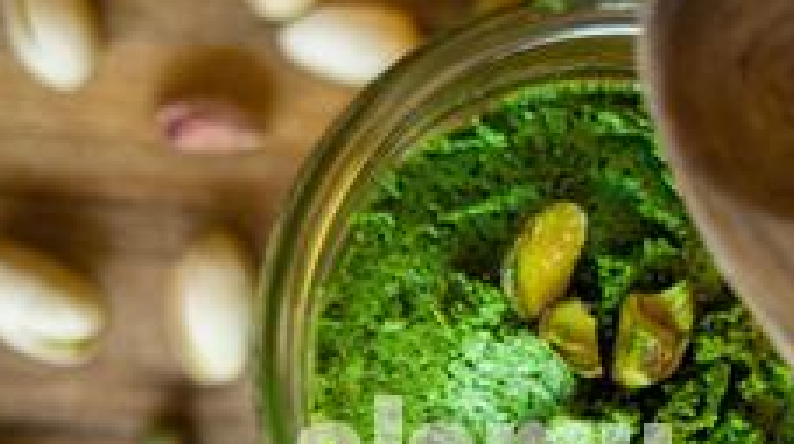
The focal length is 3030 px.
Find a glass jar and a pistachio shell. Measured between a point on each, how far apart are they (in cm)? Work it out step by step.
Glass jar: at (288, 375), depth ≈ 35.2 cm
Pistachio shell: at (211, 309), depth ≈ 37.8 cm
Gap across the image ≈ 1.5 cm
Depth gap = 37.8 − 35.2 = 2.6 cm
Distance = √(gap across the image² + depth gap²) = √(1.5² + 2.6²) = 3.0 cm
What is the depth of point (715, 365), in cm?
33.8
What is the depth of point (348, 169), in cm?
35.0
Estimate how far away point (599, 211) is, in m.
0.343
